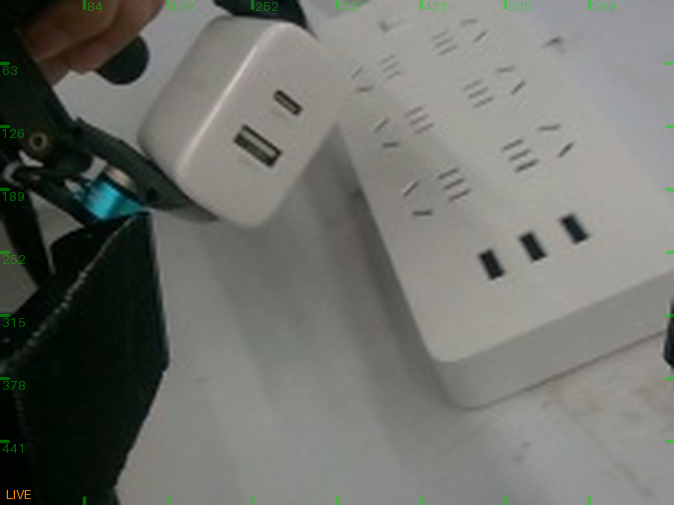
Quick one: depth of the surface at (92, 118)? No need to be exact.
450mm
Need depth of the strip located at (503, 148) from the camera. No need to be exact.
256mm
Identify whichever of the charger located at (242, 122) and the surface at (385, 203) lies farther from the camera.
The surface at (385, 203)
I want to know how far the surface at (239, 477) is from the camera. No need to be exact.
240mm
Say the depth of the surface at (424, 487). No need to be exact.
214mm
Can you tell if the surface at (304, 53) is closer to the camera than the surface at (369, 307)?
Yes
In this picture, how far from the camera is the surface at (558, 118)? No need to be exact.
255mm
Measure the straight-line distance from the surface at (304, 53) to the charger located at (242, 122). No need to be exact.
22mm
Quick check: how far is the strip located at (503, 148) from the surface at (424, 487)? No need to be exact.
122mm
